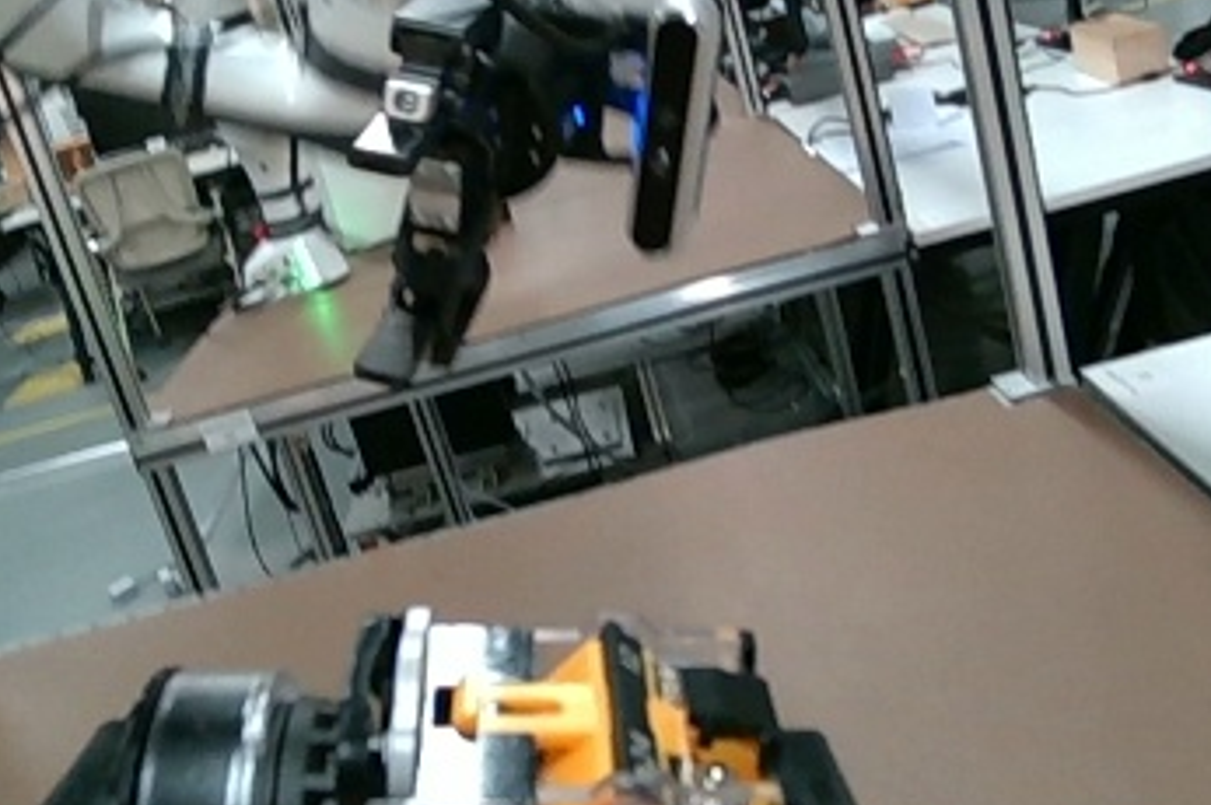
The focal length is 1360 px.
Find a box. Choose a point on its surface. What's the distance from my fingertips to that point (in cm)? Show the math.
Where the fingertips would meet: pixel (476, 790), depth: about 16.4 cm
Box: pixel (1121, 47), depth: about 254.7 cm
Ahead = object depth - fingertip depth = 254.7 - 16.4 = 238.3 cm
Right of the fingertips: about 106.0 cm
Down from the fingertips: about -53.1 cm
Distance = sqrt(ahead^2 + right^2 + down^2) = sqrt(238.3^2 + 106.0^2 + (-53.1)^2) = 266.2 cm
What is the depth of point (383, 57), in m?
0.585
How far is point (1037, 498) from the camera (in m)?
1.137
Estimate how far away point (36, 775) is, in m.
1.130
